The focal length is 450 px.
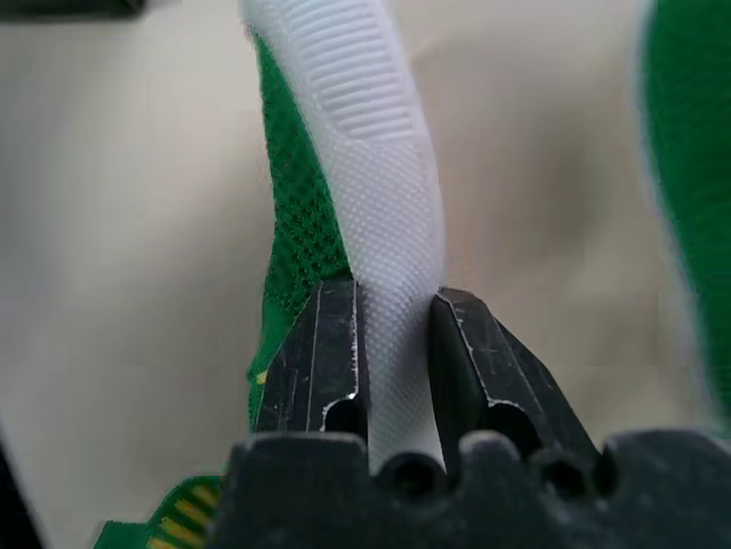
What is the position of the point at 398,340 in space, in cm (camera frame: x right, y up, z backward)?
(0.7, -1.3, -8.8)

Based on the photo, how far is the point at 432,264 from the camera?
0.289 ft

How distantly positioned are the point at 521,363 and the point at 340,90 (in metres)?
0.056

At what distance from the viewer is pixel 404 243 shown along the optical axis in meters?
0.085

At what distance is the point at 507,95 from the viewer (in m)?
0.135

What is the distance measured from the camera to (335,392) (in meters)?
0.061

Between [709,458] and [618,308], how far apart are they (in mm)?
70

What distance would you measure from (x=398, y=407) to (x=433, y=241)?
34 millimetres

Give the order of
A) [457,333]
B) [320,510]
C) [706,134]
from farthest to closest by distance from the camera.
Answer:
1. [706,134]
2. [457,333]
3. [320,510]

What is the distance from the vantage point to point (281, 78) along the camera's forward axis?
3.43 inches

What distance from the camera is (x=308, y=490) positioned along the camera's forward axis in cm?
5.1

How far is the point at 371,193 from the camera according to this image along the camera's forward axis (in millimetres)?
84

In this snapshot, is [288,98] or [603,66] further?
[603,66]

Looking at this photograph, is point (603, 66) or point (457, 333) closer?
point (457, 333)

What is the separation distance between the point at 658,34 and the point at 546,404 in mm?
115

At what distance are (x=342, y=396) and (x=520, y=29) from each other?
0.425 feet

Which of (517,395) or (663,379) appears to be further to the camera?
(663,379)

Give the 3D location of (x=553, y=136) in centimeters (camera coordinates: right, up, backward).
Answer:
(5.6, 3.9, -12.9)

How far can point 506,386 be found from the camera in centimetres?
6.5

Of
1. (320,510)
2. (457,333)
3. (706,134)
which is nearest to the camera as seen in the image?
(320,510)

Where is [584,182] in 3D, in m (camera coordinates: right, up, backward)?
(0.062, 0.025, -0.125)

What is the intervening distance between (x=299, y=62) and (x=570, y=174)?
83mm

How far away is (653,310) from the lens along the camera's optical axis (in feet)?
0.381
